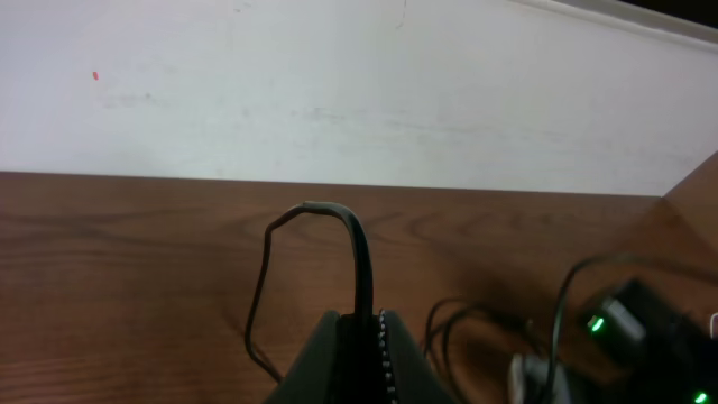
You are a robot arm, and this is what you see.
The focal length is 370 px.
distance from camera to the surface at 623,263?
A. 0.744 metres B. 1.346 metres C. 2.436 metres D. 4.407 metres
A. 0.744 metres
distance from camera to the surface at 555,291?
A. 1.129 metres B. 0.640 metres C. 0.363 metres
B. 0.640 metres
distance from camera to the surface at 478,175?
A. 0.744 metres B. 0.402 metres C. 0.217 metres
A. 0.744 metres
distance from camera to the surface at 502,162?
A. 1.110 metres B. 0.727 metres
B. 0.727 metres
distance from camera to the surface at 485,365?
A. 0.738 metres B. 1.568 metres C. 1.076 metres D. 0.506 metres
D. 0.506 metres
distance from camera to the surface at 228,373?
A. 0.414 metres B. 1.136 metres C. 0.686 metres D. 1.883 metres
A. 0.414 metres
